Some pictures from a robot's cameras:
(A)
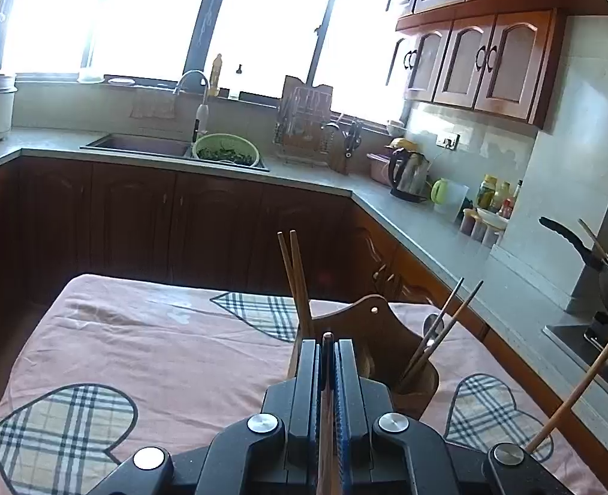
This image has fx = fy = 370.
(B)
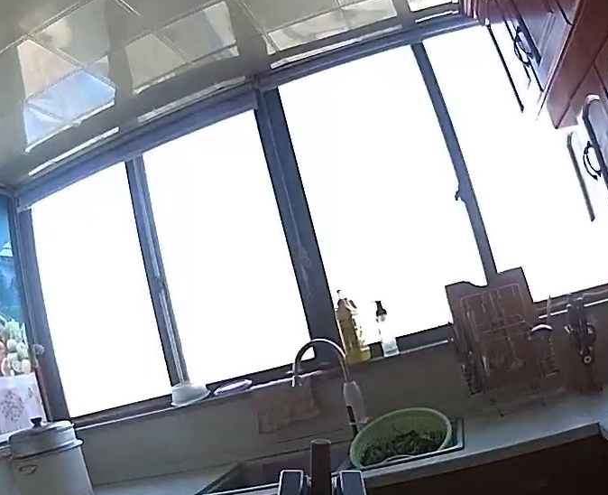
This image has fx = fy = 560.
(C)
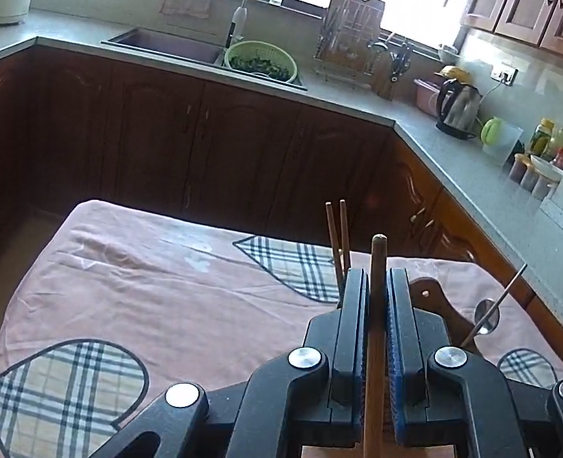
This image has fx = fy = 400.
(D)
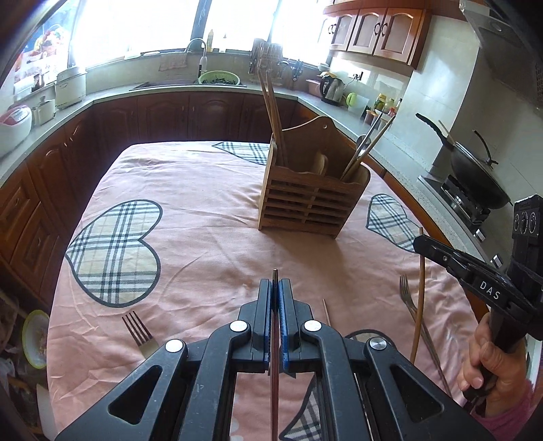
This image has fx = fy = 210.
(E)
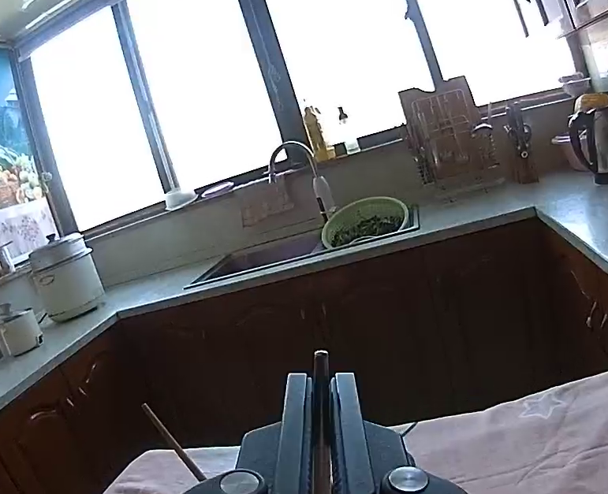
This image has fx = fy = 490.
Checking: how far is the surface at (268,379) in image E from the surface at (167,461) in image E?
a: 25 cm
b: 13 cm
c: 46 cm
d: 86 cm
d: 86 cm
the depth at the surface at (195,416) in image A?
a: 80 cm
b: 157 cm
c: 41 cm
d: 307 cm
c: 41 cm
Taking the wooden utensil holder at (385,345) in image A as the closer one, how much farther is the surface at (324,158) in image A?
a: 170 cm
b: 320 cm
a: 170 cm
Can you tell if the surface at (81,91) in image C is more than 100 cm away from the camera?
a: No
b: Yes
b: Yes
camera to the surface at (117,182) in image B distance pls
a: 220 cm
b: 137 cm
a: 220 cm
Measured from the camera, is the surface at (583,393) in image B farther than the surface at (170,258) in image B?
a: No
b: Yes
a: No
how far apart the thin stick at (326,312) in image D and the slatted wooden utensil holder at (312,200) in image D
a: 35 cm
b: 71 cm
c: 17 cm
c: 17 cm
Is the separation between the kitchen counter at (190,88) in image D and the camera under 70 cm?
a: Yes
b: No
b: No
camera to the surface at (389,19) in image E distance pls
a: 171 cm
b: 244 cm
a: 171 cm
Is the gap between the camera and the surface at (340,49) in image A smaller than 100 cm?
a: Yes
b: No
b: No
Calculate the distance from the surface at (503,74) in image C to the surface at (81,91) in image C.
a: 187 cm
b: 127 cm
a: 187 cm
